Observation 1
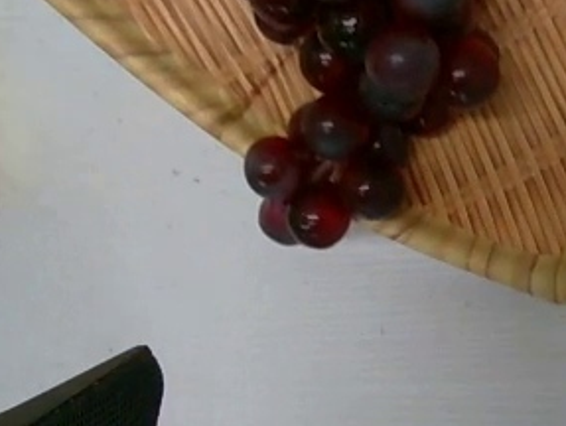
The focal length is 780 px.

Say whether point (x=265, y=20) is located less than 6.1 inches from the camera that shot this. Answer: No.
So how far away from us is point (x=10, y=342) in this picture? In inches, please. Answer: 14.9 inches.
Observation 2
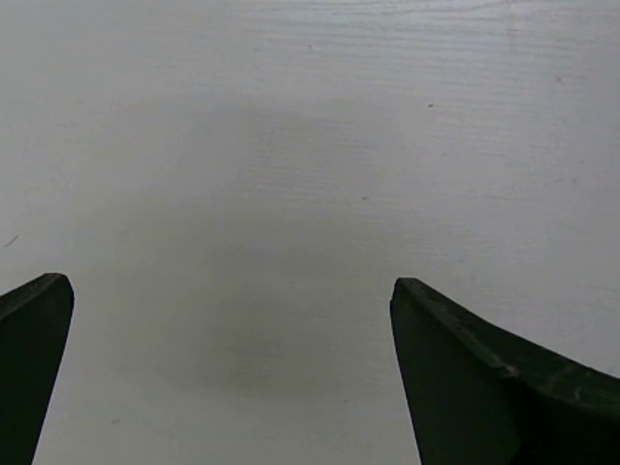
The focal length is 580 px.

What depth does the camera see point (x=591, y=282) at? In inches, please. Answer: 13.2 inches.
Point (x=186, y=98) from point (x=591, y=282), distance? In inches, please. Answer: 9.7 inches.
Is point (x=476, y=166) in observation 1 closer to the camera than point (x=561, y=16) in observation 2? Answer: Yes.
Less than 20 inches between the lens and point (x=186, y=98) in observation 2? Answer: Yes.
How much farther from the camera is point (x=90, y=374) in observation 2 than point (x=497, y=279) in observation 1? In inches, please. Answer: 5.4 inches.
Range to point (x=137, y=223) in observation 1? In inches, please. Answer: 13.2 inches.
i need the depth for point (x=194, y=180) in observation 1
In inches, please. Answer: 12.6 inches.
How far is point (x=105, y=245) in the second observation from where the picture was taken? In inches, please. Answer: 13.6 inches.
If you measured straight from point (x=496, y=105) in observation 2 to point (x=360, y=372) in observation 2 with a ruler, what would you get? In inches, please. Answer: 6.7 inches.
